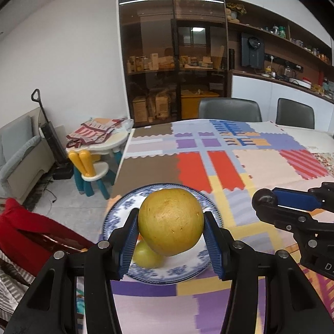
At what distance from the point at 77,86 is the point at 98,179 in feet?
3.362

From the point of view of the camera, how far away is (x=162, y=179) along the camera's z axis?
38.8cm

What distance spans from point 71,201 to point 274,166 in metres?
1.591

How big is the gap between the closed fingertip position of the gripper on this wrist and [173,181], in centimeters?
24.9

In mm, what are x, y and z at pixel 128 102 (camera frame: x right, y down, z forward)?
(-317, -527, 1196)

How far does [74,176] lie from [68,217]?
38.0 cm

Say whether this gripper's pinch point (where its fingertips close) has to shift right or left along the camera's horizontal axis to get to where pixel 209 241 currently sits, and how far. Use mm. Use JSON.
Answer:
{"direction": "right", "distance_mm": 25}

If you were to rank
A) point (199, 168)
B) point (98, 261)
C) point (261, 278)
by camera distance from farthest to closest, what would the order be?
1. point (199, 168)
2. point (261, 278)
3. point (98, 261)

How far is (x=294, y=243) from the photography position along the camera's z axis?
202 mm

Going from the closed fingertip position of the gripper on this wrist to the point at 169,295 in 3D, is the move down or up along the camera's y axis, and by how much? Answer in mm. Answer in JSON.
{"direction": "down", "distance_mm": 143}

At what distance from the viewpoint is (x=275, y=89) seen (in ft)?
3.281

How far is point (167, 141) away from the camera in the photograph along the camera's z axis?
1.823 feet

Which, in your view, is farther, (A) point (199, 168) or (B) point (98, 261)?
(A) point (199, 168)

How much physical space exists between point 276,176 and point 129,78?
1.213 meters

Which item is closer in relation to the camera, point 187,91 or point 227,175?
point 227,175

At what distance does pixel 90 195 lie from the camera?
4.455ft

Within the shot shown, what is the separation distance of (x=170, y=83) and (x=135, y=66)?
1.102 ft

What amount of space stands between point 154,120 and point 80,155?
69.6 cm

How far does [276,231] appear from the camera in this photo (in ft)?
0.766

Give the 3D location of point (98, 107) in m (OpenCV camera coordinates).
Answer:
(-0.721, -0.630, 1.476)

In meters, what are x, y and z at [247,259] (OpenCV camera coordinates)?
(0.040, 0.045, 0.061)

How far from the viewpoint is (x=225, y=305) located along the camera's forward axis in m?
0.148

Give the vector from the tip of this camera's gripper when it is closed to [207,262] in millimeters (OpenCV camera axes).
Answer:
(57, 101, 69)

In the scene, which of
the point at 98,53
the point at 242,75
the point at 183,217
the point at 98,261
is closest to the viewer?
the point at 98,261

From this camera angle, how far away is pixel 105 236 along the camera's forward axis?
24.5 centimetres

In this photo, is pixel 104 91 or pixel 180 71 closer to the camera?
pixel 180 71

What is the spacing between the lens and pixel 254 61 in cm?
114.0
